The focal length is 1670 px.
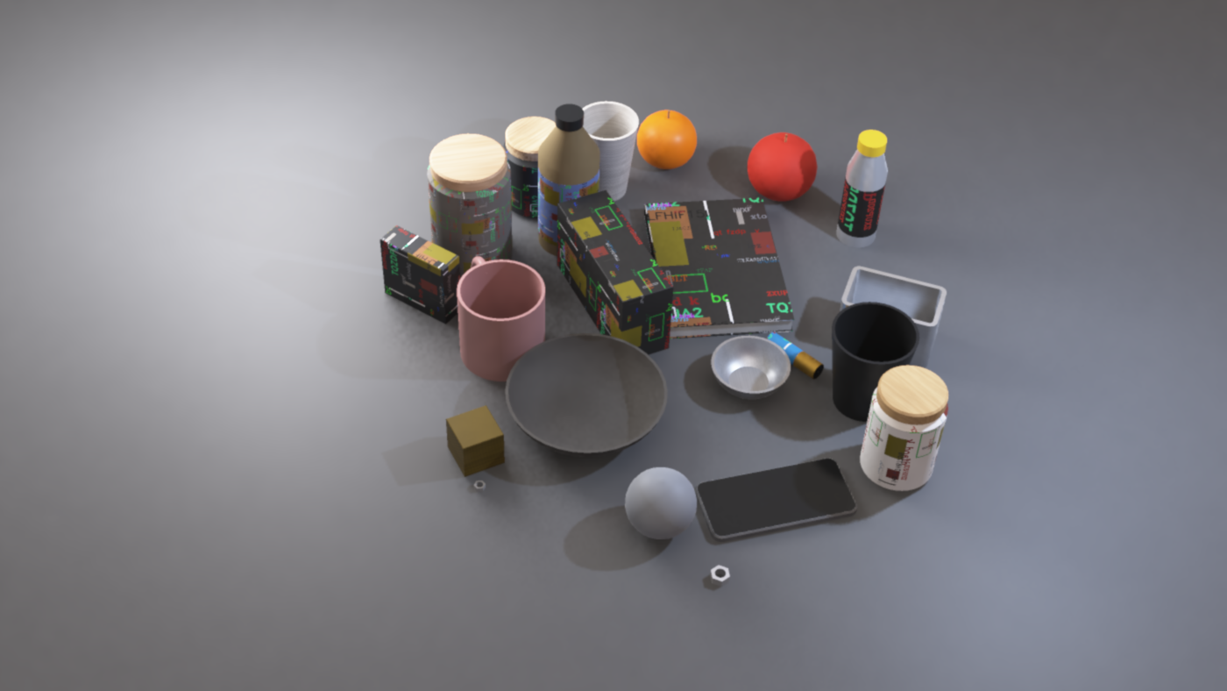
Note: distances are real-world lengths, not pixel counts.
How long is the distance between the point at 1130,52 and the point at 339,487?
117.7 cm

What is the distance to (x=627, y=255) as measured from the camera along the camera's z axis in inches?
66.83

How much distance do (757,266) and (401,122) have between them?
1.577 feet

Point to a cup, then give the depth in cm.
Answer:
(868, 342), 167.7 cm

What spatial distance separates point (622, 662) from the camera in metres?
1.464

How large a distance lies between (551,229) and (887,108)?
0.487 meters

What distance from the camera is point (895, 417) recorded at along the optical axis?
5.047 ft

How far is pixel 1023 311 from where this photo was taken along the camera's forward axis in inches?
70.31

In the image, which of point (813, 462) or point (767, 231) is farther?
point (767, 231)

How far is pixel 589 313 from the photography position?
1.759 metres

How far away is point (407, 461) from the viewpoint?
1.616m

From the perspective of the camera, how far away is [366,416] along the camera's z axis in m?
1.655

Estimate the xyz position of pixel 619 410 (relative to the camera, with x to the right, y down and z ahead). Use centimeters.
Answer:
(0.6, 6.5, 166.5)

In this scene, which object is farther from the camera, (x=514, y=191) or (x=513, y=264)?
(x=514, y=191)

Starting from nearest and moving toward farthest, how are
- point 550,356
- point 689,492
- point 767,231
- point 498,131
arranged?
point 689,492 → point 550,356 → point 767,231 → point 498,131

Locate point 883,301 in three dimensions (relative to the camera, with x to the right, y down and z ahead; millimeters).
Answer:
(284, -46, 1752)

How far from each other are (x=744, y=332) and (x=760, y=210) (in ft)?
0.588

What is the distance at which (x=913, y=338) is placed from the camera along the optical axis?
5.340 feet
